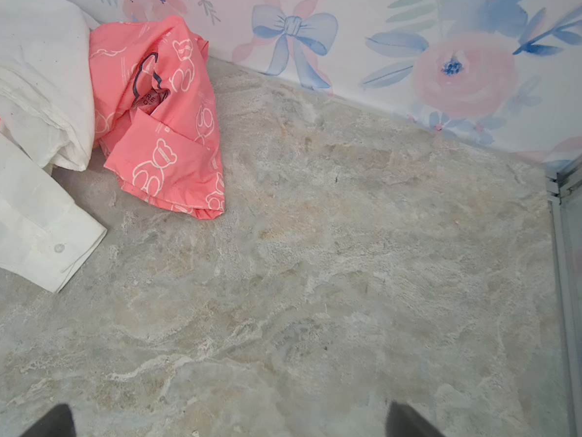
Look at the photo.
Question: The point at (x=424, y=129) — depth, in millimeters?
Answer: 635

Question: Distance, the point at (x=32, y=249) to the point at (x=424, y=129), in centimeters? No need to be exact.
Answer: 64

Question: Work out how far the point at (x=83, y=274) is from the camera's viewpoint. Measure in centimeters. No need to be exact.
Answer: 36

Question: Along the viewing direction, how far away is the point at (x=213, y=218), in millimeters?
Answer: 432

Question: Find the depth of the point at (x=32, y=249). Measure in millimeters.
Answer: 355

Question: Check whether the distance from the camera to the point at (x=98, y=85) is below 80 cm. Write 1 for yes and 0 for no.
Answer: 1

